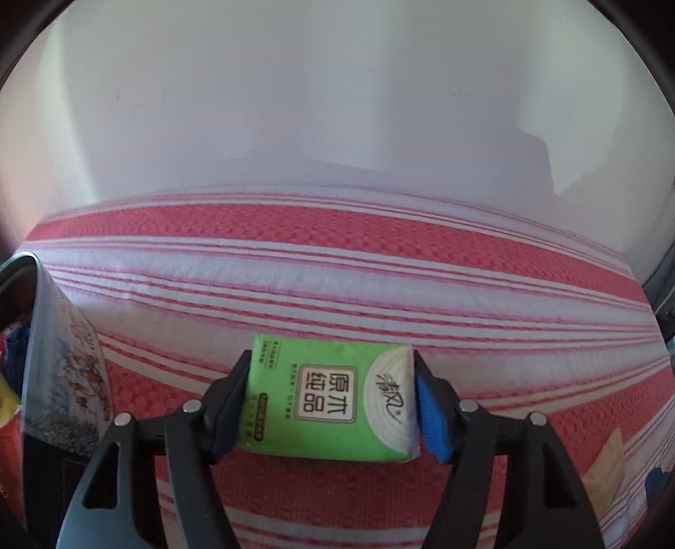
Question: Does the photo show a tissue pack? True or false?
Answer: True

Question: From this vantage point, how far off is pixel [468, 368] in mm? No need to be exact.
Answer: About 150 mm

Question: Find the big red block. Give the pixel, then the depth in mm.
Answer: No big red block in view, so I can't say.

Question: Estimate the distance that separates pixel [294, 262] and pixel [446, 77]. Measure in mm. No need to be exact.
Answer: About 231 mm

